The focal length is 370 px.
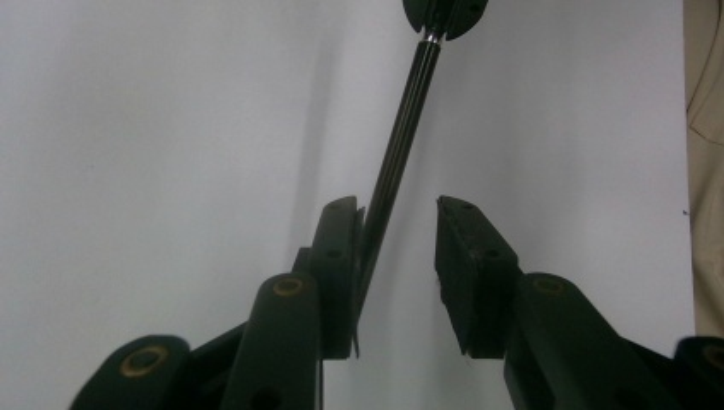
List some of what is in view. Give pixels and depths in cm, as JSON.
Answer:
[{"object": "rod", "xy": [402, 146], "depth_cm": 9.2}]

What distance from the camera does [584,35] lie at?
19.1 centimetres

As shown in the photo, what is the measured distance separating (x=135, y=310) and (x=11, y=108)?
10.5 centimetres

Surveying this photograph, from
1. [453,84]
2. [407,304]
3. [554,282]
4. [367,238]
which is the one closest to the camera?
[554,282]

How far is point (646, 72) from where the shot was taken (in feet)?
0.622

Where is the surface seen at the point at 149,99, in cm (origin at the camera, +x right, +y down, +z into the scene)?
(-9.6, -4.7, 16.6)

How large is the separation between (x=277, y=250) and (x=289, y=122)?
5.8 cm

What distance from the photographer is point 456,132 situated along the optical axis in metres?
0.174

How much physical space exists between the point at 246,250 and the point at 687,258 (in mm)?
200

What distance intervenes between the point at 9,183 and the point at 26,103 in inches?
1.44

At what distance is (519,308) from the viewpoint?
2.75 inches

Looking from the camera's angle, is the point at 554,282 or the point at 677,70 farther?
the point at 677,70

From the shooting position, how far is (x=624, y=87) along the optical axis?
0.612 feet

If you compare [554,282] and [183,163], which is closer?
[554,282]

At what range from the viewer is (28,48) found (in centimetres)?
16.7

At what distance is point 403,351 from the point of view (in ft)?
0.497

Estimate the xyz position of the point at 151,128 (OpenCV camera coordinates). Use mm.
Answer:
(-94, -34, 163)

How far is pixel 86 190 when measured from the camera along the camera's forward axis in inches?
6.12
